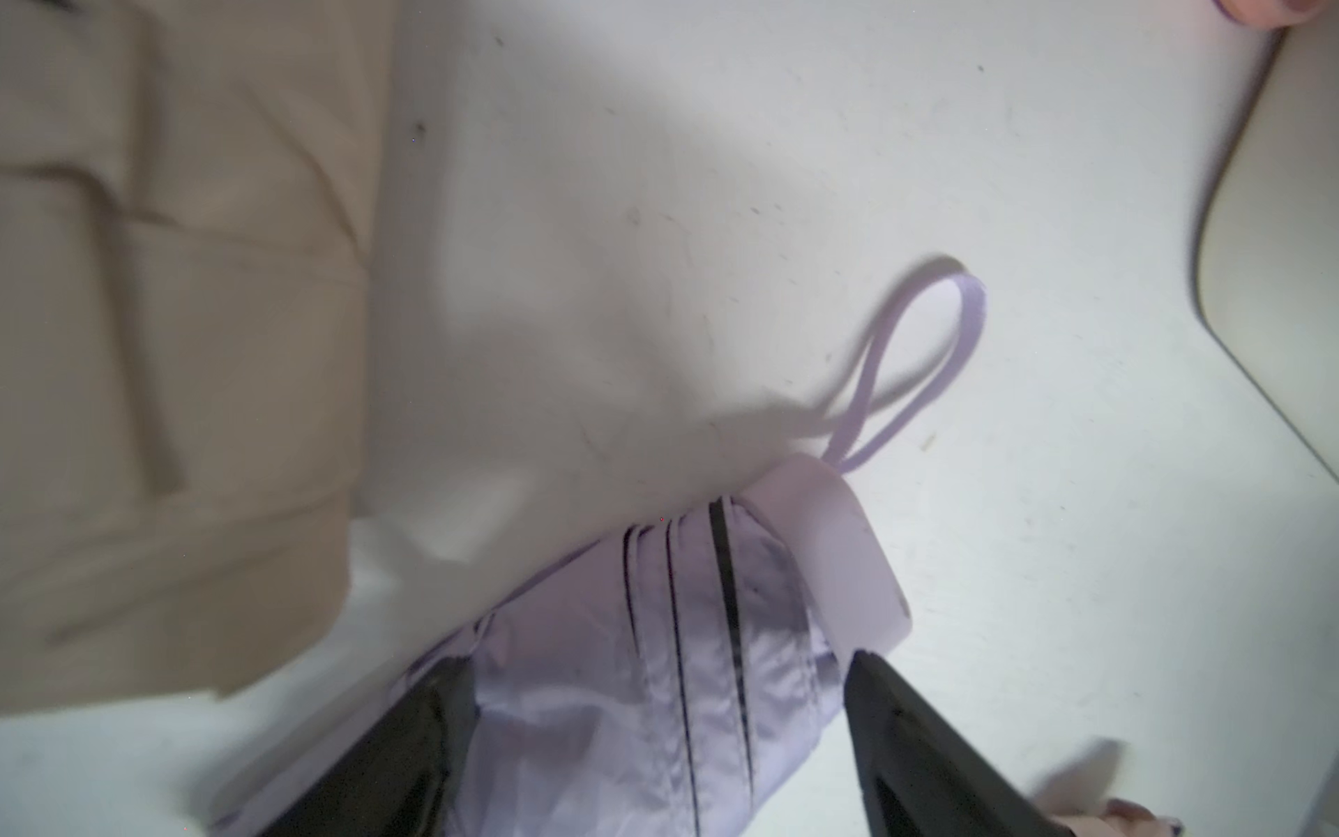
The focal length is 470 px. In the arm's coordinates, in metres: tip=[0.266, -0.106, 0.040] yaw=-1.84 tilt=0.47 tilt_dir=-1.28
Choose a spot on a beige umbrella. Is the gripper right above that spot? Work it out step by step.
Beige umbrella: pixel (167, 327)
Spot straight below the gripper: (615, 589)
Error right in the picture ≈ -0.059 m
Error up in the picture ≈ 0.067 m
Picture right, in the arm's axes = (cos(yaw), sin(yaw)) = (cos(-1.84), sin(-1.84)) = (-0.266, -0.964)
Picture up, in the arm's axes = (-sin(yaw), cos(yaw)) = (0.964, -0.266)
Move = error right * picture right + error up * picture up = -0.059 * (-0.266, -0.964) + 0.067 * (0.964, -0.266) = (0.080, 0.039) m
Goal = tip + move = (0.266, -0.106) + (0.080, 0.039) = (0.346, -0.067) m
Distance to move = sqrt(0.080^2 + 0.039^2) = 0.089 m
Lined up (within 0.02 m)? 0.089 >= 0.02, so no
